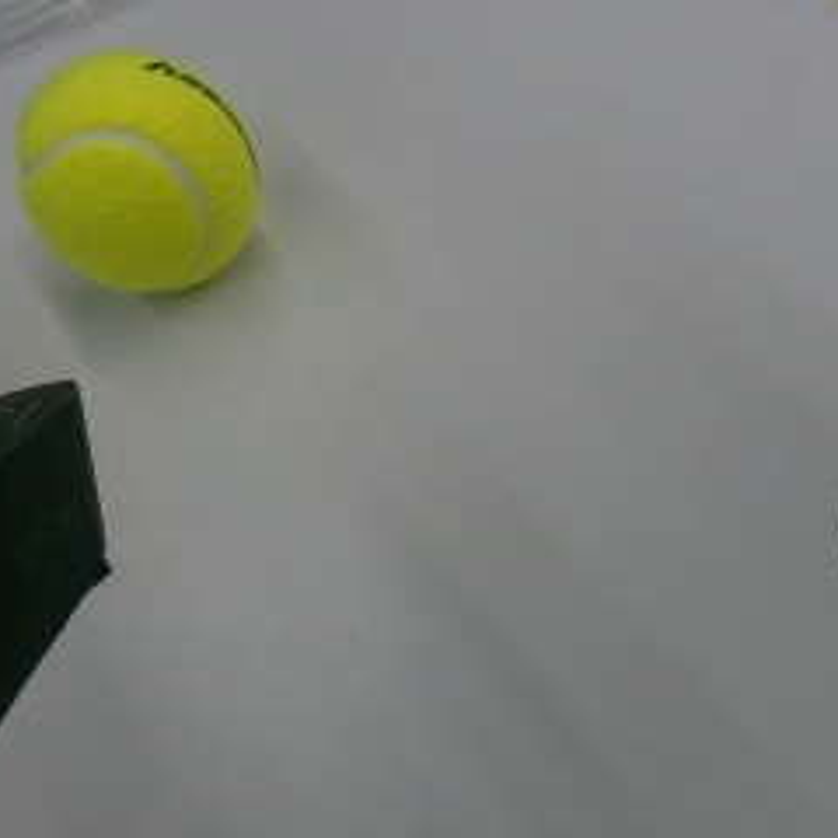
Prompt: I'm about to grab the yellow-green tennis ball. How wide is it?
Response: 6.0 cm

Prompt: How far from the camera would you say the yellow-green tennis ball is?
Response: 19.2 cm

